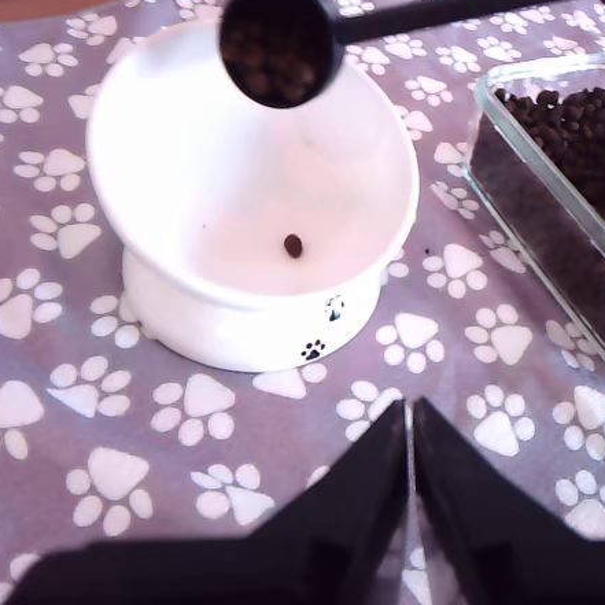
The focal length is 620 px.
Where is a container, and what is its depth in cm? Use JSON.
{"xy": [206, 176], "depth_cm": 27.1}
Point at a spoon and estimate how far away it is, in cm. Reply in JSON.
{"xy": [286, 36], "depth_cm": 22.8}
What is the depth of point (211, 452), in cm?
24.2
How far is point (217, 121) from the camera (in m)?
0.274
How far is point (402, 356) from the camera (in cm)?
28.9
